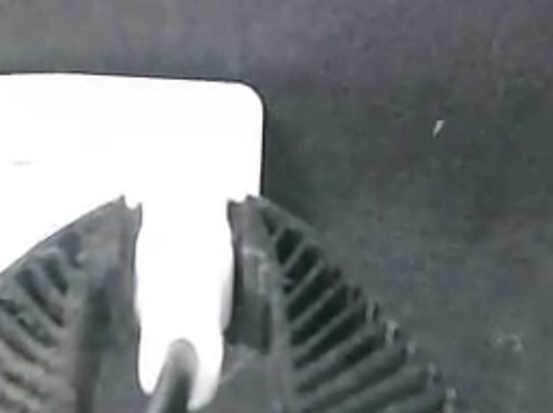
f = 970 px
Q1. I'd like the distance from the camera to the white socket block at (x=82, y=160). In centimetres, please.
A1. 13.6 cm.

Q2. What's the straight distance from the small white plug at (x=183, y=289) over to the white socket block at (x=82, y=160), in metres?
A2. 0.028 m.

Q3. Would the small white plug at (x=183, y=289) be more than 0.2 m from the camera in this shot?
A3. Nope.

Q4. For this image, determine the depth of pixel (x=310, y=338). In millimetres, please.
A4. 105 mm.

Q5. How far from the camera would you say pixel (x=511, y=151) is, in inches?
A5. 5.6 in.

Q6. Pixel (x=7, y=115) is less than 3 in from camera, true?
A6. Nope.

